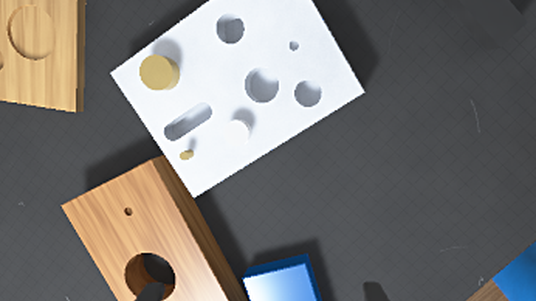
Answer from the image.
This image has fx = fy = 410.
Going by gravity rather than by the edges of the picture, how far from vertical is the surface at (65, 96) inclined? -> 90°
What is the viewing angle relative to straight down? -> 13°
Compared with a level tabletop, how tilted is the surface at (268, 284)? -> 0°
